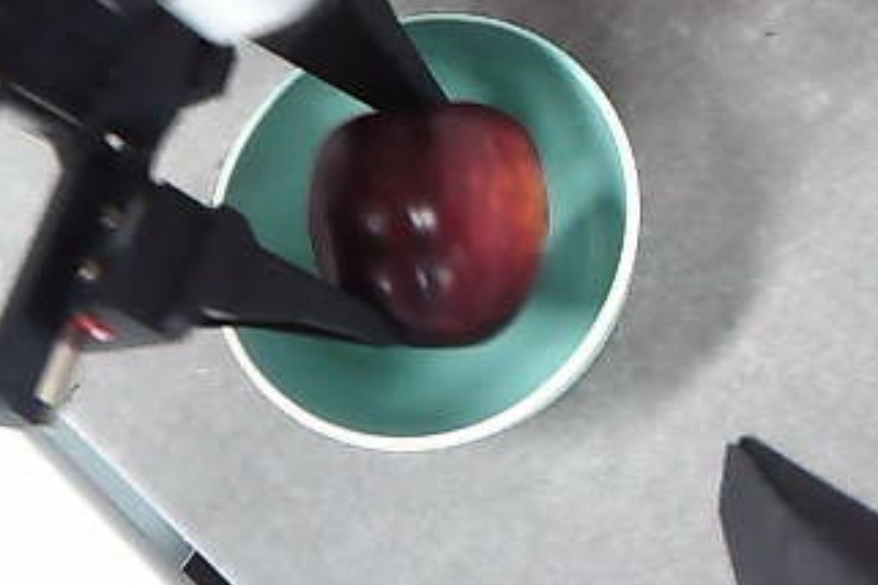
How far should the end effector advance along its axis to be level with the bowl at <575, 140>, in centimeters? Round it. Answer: 21 centimeters along the approach axis.
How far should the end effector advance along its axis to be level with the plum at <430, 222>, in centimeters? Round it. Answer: 15 centimeters along the approach axis.
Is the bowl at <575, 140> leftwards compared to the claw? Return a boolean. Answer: false
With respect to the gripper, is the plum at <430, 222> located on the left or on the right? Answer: Hmm, right.
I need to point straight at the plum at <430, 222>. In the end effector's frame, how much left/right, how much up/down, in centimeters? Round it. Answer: Go 2 centimeters right and 4 centimeters down.
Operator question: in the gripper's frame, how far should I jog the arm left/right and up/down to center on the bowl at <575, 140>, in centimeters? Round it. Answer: Shift 6 centimeters right and 4 centimeters down.
